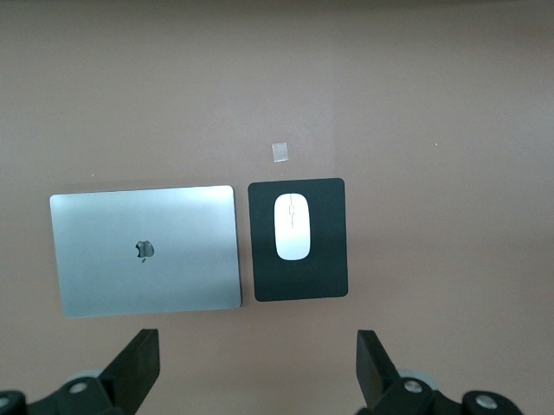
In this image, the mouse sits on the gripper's right.
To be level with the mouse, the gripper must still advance 41.2 cm.
